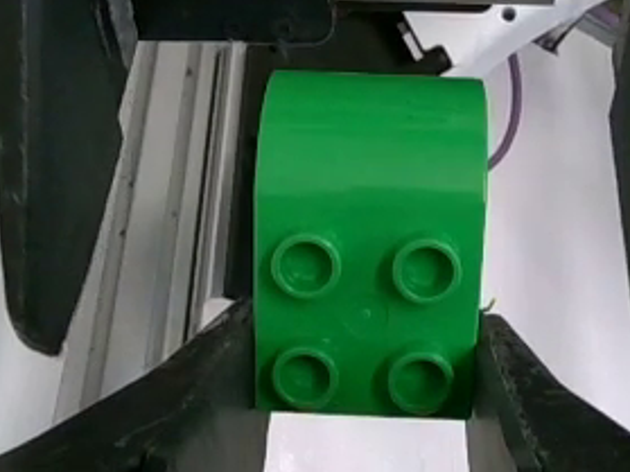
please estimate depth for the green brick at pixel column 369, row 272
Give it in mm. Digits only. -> 124
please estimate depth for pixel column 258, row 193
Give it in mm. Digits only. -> 123
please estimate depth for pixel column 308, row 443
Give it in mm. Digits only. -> 481
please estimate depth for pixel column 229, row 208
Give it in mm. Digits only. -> 528
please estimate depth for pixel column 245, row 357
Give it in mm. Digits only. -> 126
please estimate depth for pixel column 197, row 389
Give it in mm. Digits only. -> 105
